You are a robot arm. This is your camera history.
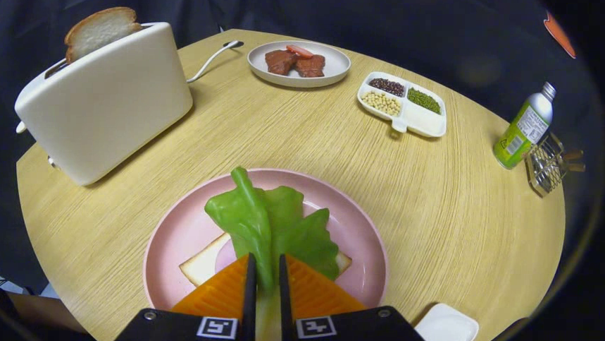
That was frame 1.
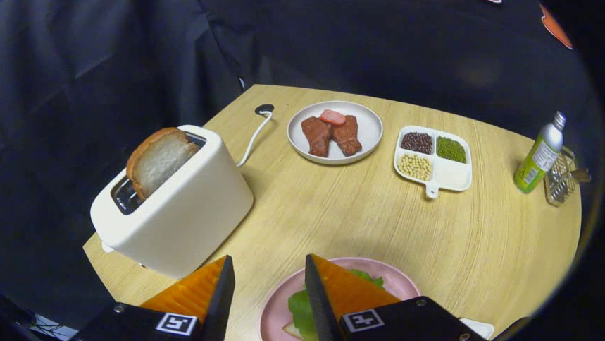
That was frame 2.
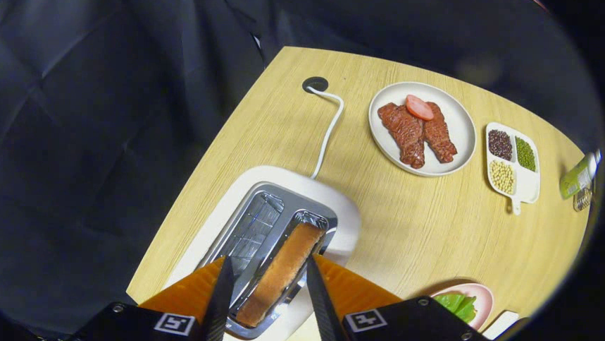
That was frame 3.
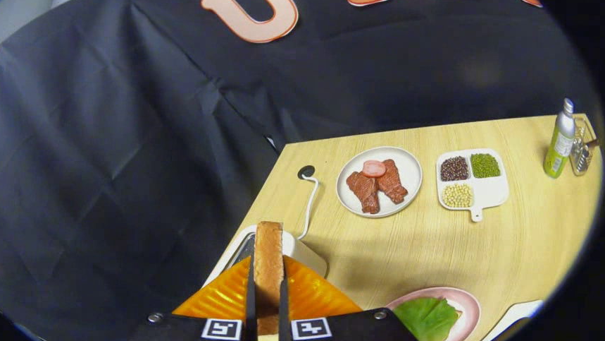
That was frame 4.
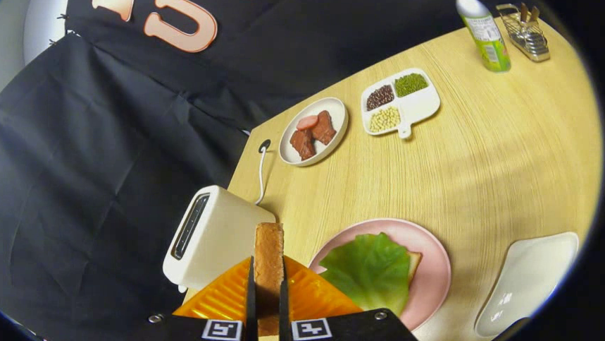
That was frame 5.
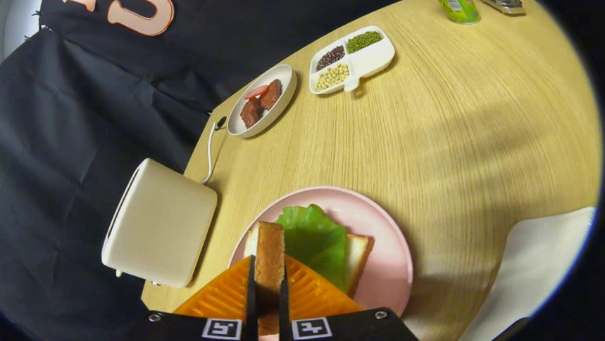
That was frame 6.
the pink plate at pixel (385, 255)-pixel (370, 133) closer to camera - the pink plate at pixel (385, 255)
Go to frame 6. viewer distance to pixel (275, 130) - 400 millimetres
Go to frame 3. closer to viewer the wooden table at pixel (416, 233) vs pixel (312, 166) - the wooden table at pixel (416, 233)
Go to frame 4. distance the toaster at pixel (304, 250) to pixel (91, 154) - 820 millimetres
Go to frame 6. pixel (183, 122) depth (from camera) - 1001 millimetres
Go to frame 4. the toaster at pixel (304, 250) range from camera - 335 millimetres
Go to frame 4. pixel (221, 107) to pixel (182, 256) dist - 766 millimetres
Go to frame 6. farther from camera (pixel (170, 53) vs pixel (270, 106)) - pixel (170, 53)
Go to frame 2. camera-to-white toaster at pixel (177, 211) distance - 243 millimetres
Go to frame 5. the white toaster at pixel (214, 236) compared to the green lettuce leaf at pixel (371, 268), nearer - the green lettuce leaf
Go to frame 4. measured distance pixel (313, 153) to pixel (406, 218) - 401 millimetres
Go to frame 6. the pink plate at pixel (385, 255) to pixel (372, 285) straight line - 30 millimetres
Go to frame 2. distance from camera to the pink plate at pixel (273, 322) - 232 millimetres
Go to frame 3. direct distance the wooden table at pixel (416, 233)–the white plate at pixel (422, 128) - 191 millimetres
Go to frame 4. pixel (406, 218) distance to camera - 431 millimetres
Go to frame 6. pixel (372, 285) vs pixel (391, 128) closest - pixel (372, 285)
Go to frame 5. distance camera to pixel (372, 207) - 344 millimetres
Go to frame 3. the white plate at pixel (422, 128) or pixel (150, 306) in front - pixel (150, 306)
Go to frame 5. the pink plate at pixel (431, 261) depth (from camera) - 219 millimetres
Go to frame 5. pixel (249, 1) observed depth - 496 millimetres
